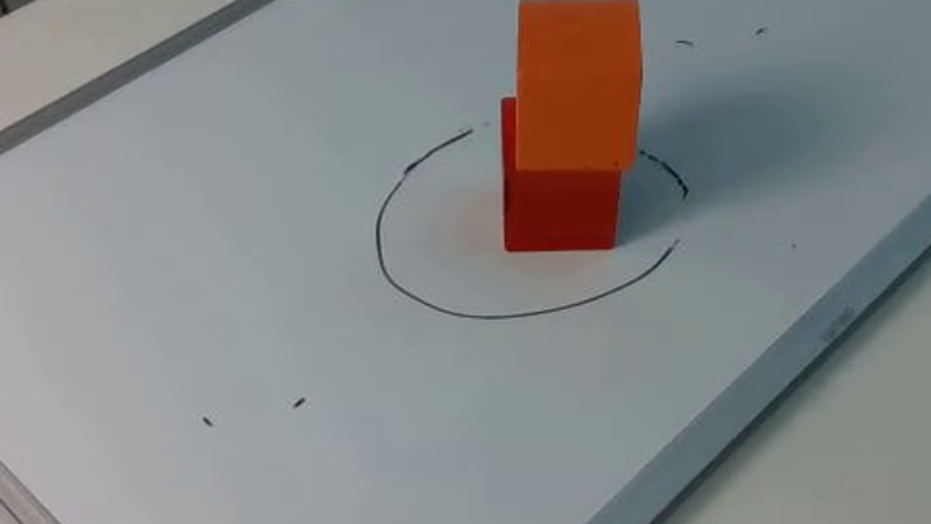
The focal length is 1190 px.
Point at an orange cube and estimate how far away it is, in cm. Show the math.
Position in the image: (581, 65)
Edge pixels: (519, 85), (641, 85)
Size in pixels = 641 - 519 = 122 px
True size ~ 4.7 cm
Depth = focal length * true size / size in pixels = 1190 * 4.7 / 122 = 45.8 cm
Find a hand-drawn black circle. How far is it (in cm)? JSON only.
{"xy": [382, 263], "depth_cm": 53.3}
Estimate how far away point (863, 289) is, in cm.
51.4
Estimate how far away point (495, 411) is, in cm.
47.7
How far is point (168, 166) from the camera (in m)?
0.592
